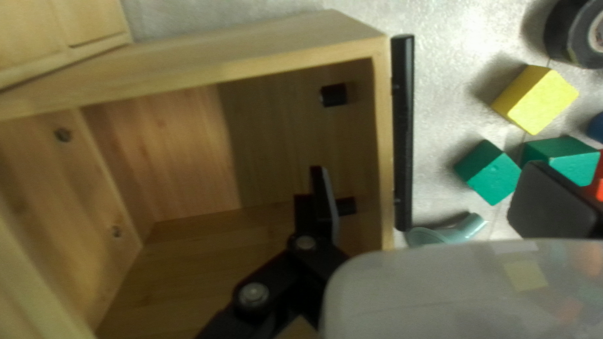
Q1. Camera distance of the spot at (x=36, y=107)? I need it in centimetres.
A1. The camera is 11.1 centimetres from the spot at (x=36, y=107).

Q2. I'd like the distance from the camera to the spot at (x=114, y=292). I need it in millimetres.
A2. 230 millimetres or so.

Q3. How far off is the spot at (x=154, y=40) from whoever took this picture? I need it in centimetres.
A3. Looks like 23.3 centimetres.

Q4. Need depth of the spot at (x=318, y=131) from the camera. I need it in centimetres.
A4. It's 26.7 centimetres away.

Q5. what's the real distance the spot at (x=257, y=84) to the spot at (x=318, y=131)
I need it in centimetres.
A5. Close to 5.9 centimetres.

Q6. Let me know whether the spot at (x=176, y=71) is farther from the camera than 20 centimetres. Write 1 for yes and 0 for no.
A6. 0

